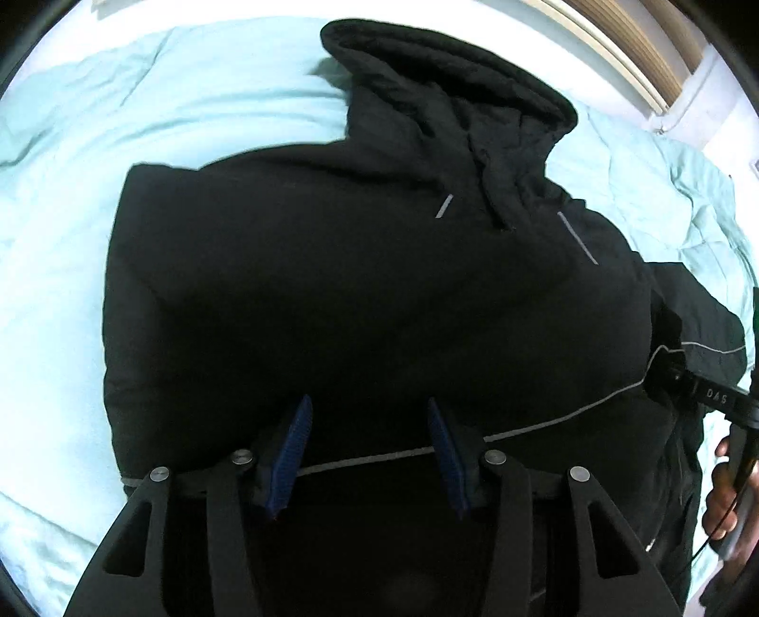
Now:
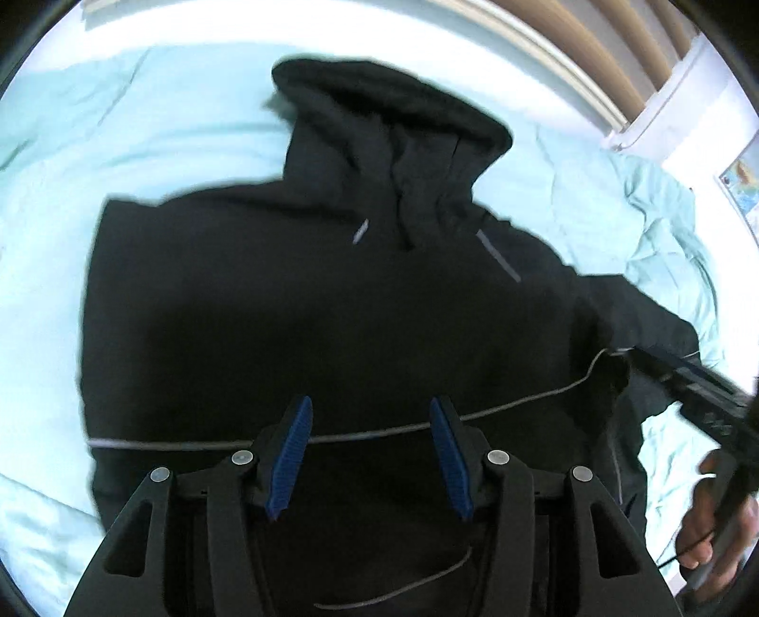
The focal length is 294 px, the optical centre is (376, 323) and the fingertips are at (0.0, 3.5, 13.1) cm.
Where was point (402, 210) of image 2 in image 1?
[485, 183]
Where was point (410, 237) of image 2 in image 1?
[498, 213]
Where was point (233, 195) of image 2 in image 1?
[294, 157]
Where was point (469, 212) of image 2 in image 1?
[548, 191]
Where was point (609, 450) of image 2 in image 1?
[675, 449]
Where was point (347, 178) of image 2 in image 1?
[423, 144]
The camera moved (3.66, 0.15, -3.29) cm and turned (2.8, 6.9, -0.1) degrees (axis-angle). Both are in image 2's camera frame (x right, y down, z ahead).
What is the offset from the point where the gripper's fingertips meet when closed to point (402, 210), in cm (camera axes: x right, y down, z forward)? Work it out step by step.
Same point in image 1: (485, 183)
Lens distortion: too large to triangulate
Estimated depth ≈ 24.4 cm
Right of the camera ≈ 2.2 cm
Down from the camera ≈ -9.9 cm
Offset = (right, down, depth) - fingertips = (2.2, -9.9, 24.4) - (0.0, 3.5, 13.1) = (2.2, -13.4, 11.3) cm
Between the fingers? no
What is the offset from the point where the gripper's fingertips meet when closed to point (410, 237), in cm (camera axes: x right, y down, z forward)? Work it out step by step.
Same point in image 1: (498, 213)
Lens distortion: too large to triangulate
Estimated depth ≈ 23.7 cm
Right of the camera ≈ 2.8 cm
Down from the camera ≈ -7.2 cm
Offset = (right, down, depth) - fingertips = (2.8, -7.2, 23.7) - (0.0, 3.5, 13.1) = (2.8, -10.7, 10.6) cm
Between the fingers? no
